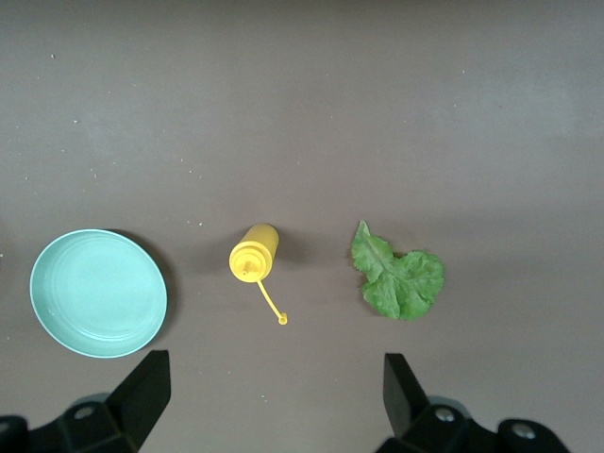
Query: If a divider were set up midway between the yellow squeeze bottle located at 252,255 and the lettuce leaf, which compartment would the yellow squeeze bottle located at 252,255 end up in, from the camera's view: right or left?
Result: left
Query: If the image is rotated 180 degrees, which side of the yellow squeeze bottle located at 252,255 does the lettuce leaf end up on: left or right?
Result: left
